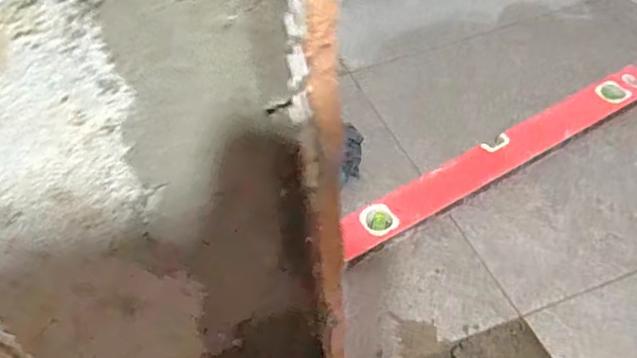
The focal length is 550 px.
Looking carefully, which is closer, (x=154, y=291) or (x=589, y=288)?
(x=154, y=291)

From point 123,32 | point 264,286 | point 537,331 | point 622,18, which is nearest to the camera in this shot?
point 123,32

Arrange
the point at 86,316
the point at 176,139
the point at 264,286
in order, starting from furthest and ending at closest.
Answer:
1. the point at 264,286
2. the point at 86,316
3. the point at 176,139

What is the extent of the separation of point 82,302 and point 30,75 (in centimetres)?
9.6

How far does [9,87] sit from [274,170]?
7.9 cm

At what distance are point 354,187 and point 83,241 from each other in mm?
646

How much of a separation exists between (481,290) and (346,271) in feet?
0.54

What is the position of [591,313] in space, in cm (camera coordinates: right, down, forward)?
(31.7, 15.6, 66.3)

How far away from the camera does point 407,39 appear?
1.06 m

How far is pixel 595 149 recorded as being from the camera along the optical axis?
0.83 meters

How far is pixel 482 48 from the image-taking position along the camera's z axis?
103.6 centimetres

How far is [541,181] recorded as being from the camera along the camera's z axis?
31.24 inches

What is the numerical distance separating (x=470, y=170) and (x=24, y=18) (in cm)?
72.7

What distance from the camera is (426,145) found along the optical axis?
868 mm

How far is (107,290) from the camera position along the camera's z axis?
0.19m

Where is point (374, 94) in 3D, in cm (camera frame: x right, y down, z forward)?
(9.6, -14.6, 94.8)

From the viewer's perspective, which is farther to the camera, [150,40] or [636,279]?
[636,279]

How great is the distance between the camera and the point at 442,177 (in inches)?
30.40

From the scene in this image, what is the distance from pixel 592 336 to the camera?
644 mm

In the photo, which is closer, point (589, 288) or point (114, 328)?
point (114, 328)

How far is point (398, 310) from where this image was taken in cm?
66.9

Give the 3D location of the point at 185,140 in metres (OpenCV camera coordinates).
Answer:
(-0.037, -0.011, 0.152)
